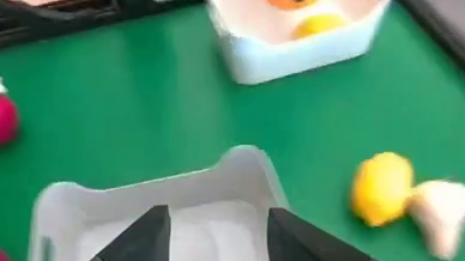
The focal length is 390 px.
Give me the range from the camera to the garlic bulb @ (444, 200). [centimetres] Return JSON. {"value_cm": 32}
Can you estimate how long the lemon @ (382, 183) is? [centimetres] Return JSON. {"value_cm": 7}
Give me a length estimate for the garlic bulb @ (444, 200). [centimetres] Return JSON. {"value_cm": 6}
